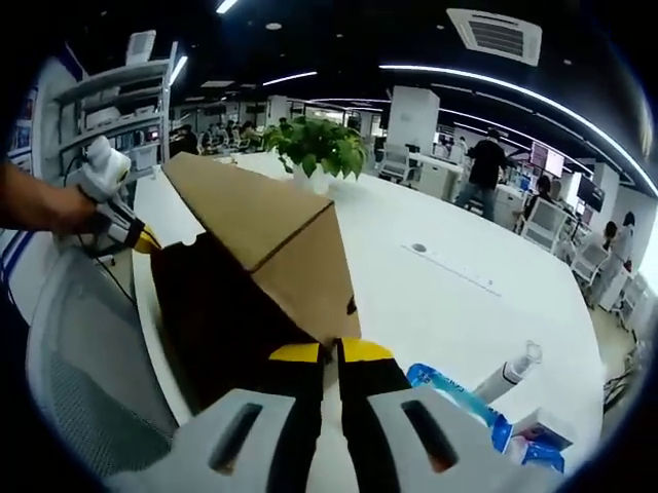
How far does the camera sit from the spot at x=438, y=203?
Its depth is about 91.1 centimetres.
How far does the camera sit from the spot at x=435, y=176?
Its depth is about 277.6 centimetres.
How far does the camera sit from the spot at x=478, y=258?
Its depth is about 51.4 centimetres.
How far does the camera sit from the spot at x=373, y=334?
Its depth is about 29.8 centimetres.
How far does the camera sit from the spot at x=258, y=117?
Its depth is about 587.5 centimetres.
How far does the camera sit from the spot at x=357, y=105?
Its depth is about 548.5 centimetres.
